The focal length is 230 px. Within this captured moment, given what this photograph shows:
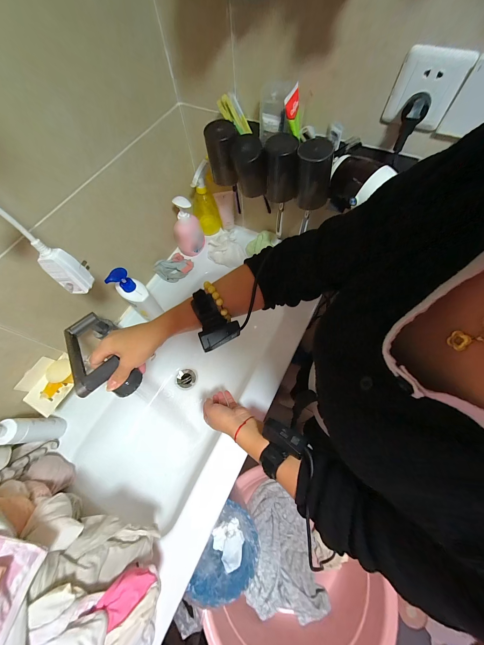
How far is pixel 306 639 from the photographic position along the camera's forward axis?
60.3 centimetres

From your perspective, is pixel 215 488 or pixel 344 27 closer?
pixel 344 27

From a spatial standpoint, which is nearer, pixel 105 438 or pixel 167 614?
pixel 167 614

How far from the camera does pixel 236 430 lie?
1.402 feet

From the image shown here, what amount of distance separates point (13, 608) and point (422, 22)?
2.946ft

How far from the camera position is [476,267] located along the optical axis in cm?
16.4

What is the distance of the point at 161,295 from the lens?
0.689 meters

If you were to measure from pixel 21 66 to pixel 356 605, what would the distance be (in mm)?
1342

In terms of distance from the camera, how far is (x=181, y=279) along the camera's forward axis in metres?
0.699

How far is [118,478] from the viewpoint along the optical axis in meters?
0.550

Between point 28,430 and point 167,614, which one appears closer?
point 167,614

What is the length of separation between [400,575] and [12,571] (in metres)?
0.461

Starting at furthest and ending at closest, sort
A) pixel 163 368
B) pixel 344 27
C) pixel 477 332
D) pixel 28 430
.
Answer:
pixel 163 368
pixel 28 430
pixel 344 27
pixel 477 332

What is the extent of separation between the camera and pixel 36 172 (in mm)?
370

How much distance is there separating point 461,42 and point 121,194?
1.985 ft

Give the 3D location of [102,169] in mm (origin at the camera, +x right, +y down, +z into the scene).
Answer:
(-270, -297, 450)

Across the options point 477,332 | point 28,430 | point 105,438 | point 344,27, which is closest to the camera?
point 477,332

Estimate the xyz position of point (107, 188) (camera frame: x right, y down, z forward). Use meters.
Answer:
(-0.276, -0.275, 0.476)

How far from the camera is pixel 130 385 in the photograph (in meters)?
0.403

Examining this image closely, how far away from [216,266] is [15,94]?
0.485 meters

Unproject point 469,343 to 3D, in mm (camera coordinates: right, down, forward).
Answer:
(163, 15, 166)

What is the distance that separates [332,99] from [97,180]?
45.7cm

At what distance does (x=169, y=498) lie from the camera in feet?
1.843
